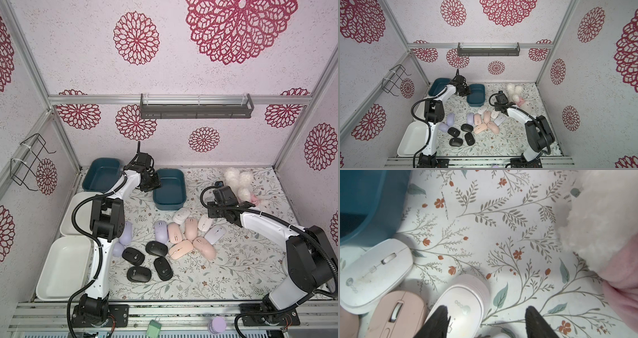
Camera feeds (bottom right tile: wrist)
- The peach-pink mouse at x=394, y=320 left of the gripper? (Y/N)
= Y
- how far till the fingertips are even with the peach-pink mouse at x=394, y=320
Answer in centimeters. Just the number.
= 3.5
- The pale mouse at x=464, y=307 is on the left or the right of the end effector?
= left
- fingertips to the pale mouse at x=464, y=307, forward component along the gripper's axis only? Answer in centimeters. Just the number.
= 4.5
